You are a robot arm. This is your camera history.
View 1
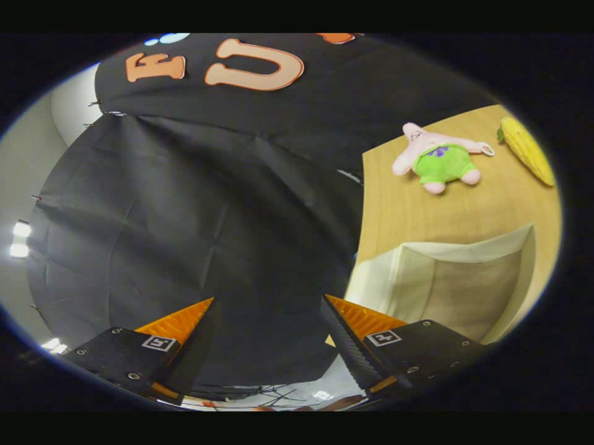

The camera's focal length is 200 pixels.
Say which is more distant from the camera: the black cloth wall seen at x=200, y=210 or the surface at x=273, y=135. The surface at x=273, y=135
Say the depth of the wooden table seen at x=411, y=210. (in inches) About 15.9 in
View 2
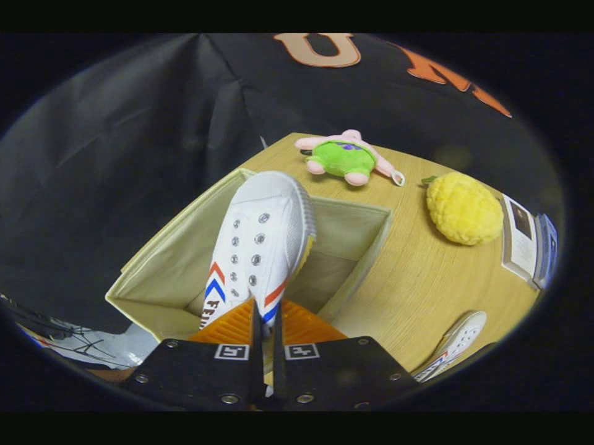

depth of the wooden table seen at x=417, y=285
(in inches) About 10.2 in
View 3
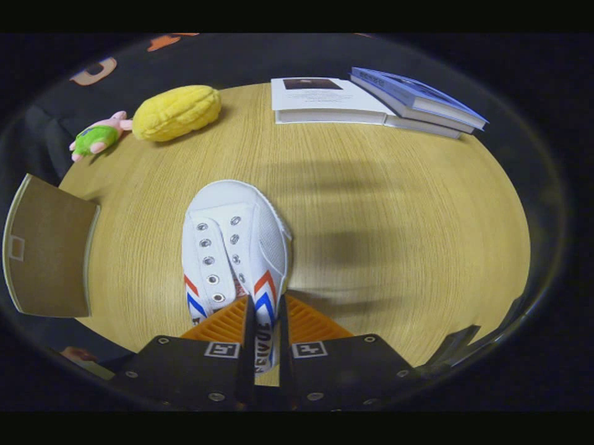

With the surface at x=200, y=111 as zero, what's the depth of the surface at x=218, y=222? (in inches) About -3.3 in
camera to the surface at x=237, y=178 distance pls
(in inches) About 8.7 in
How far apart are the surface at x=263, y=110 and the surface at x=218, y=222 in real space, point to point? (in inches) About 9.5 in
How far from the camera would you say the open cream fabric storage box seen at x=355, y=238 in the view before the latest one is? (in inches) About 9.6 in
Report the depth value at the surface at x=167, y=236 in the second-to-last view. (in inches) About 7.6 in
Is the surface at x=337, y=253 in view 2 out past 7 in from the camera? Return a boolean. True
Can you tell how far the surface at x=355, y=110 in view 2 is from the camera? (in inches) About 19.4 in
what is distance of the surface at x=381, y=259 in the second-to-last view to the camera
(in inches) About 11.6 in
